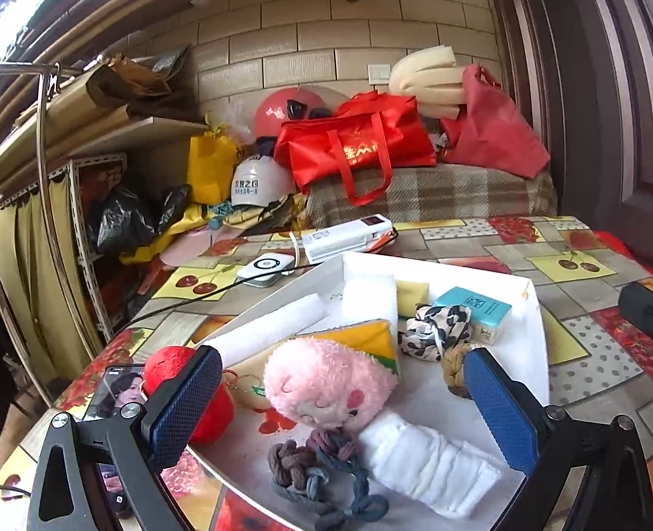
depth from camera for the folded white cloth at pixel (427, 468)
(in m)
0.11 m
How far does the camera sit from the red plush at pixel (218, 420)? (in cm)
15 cm
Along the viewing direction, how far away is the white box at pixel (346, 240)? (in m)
0.46 m
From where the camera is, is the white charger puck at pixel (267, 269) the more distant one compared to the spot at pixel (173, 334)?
yes
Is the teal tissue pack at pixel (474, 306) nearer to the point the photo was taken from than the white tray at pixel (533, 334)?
no
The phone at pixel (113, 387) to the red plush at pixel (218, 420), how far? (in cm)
14 cm
